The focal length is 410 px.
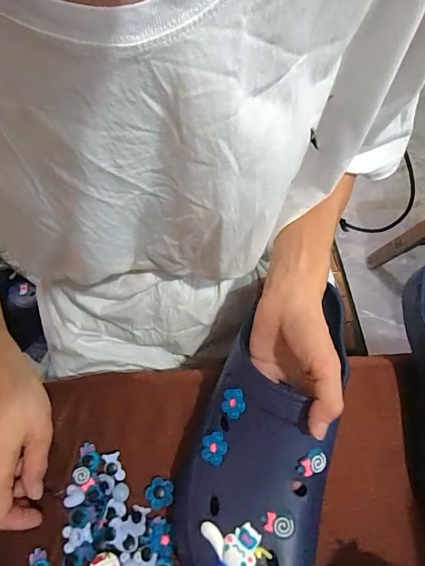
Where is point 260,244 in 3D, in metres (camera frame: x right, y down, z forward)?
(0.039, -0.031, 0.330)

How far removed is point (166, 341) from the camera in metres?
0.485

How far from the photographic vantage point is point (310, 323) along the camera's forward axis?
0.319 metres

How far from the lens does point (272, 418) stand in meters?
0.339

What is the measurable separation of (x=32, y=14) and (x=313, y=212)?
10.14 inches

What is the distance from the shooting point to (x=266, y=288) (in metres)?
0.361

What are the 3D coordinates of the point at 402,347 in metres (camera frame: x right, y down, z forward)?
(0.517, 0.173, 1.121)

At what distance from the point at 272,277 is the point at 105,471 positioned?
23.8 centimetres

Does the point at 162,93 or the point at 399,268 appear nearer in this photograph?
the point at 162,93

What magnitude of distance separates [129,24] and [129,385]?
0.356 meters

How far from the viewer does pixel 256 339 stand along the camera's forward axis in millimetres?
363

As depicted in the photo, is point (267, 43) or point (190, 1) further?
point (267, 43)

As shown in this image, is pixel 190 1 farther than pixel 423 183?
No

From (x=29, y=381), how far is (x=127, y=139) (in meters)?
0.245

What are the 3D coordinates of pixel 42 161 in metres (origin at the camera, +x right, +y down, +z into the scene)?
(-0.099, -0.071, 0.239)

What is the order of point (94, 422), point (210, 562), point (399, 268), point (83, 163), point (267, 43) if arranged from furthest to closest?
point (399, 268) > point (94, 422) > point (210, 562) > point (83, 163) > point (267, 43)

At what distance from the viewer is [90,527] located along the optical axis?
376 millimetres

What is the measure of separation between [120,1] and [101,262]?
0.201 meters

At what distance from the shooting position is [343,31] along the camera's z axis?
0.739 feet

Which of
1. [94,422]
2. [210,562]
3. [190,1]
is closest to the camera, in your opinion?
[190,1]

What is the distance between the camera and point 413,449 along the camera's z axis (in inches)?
15.74

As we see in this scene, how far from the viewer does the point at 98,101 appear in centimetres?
20.0
